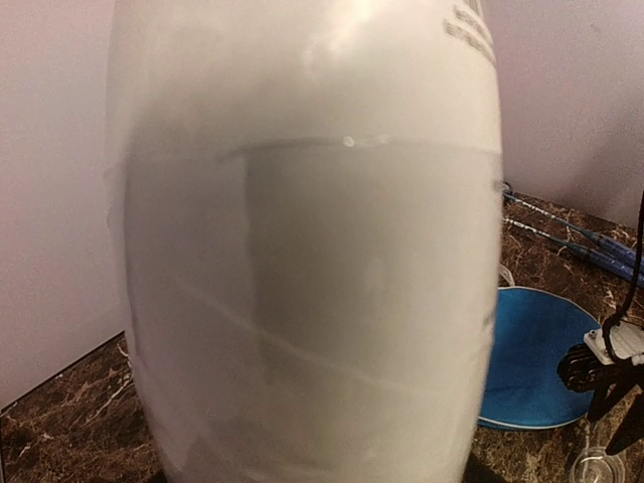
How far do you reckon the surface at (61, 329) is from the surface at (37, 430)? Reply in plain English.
As the crow flies, the surface at (61, 329) to the surface at (37, 430) is 7.2 in.
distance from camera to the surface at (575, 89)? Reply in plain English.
The surface at (575, 89) lies at roughly 21.3 in from the camera.
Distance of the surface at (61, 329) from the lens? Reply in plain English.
The surface at (61, 329) lies at roughly 18.7 in from the camera.
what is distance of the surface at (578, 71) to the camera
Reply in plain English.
As far as I can tell, the surface at (578, 71) is 20.4 in from the camera.
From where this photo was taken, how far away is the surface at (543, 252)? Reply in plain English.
The estimated depth of the surface at (543, 252) from the camera is 20.4 in.
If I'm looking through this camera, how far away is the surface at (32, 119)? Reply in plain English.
The z-distance from the camera to the surface at (32, 119) is 14.4 in.
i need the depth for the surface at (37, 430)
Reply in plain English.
The camera is separated from the surface at (37, 430) by 14.0 in.
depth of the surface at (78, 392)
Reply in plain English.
The range from the camera to the surface at (78, 392) is 16.5 in.
